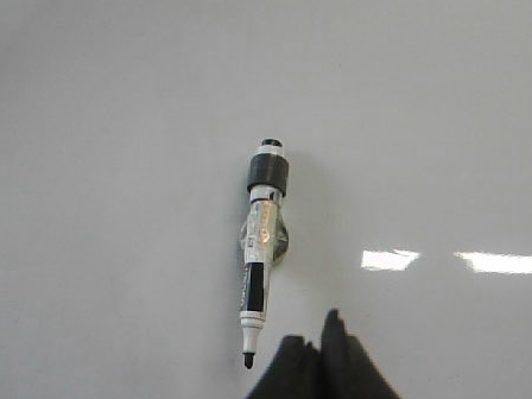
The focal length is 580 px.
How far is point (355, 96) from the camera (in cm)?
37.6
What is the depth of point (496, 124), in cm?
37.3
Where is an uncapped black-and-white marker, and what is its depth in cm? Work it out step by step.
Location: (259, 252)
Edges: (263, 327), (266, 139)
Span in the image = √((266 - 263)² + (327 - 139)²) = 188 px
Physical span ≈ 11.5 cm
Distance from the camera = focal length · physical span / span in the image = 580 · 11.5 / 188 = 35.5 cm
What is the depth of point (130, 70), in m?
0.379
